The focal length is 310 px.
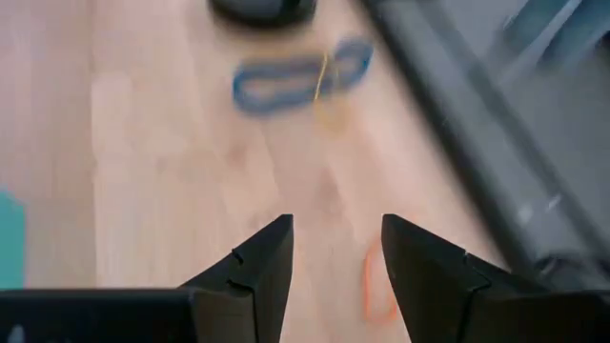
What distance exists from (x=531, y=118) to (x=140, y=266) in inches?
66.11

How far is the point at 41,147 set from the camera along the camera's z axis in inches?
9.75

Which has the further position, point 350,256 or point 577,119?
point 577,119

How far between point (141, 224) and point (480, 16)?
2072mm

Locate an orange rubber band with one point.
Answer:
[377,282]

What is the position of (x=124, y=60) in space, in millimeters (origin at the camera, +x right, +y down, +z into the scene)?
(-179, -111, 299)

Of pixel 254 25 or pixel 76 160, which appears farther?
pixel 254 25

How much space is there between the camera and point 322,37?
0.35m

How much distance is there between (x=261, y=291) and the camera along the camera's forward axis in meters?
0.06

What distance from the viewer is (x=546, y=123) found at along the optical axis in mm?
1398

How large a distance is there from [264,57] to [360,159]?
150mm

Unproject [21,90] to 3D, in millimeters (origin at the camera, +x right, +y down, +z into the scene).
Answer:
(-251, -73, 268)

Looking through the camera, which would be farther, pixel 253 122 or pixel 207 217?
pixel 253 122

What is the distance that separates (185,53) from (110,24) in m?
0.09

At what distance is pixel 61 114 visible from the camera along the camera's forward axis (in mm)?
263

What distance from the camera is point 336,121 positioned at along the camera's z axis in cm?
30.1

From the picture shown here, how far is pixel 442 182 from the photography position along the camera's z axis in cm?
28.7

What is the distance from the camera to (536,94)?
1.47 meters
